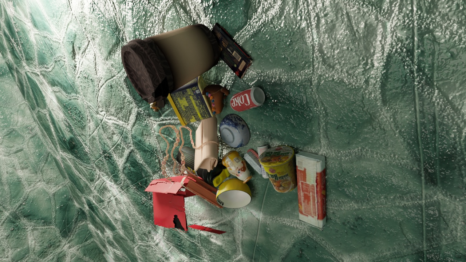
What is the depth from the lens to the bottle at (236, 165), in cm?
106.9
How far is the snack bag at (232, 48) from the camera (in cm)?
92.7
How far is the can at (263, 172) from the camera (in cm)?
98.1
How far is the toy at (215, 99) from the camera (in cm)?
99.1
